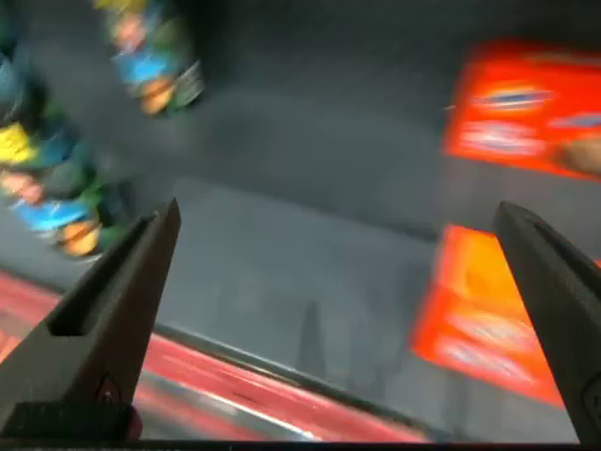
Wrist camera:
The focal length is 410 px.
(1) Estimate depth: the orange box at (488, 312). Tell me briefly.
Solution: Around 0.233 metres.
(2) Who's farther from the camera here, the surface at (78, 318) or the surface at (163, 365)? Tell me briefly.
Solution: The more distant is the surface at (163, 365).
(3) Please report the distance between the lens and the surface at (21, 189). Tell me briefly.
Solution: Somewhere near 0.282 metres.
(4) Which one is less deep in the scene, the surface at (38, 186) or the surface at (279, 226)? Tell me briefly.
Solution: The surface at (38, 186), I think.
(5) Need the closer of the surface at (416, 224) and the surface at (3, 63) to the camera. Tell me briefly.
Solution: The surface at (3, 63) is the nearer one.
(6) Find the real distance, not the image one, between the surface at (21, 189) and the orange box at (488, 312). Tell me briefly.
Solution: The distance is about 0.311 metres.
